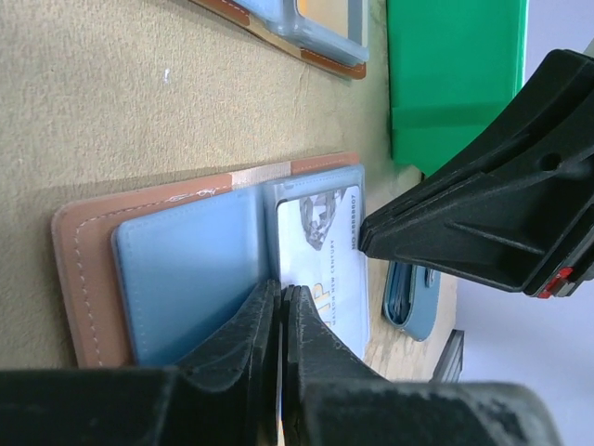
Which one is more in the foreground, the spot at <6, 98> or the spot at <497, 310>?

the spot at <6, 98>

Find the table. Give the pixel, then the depth in centimeters.

<213, 111>, 12.8 cm

What depth would a depth sensor at the camera report for the spot at <187, 110>?

11.9 cm

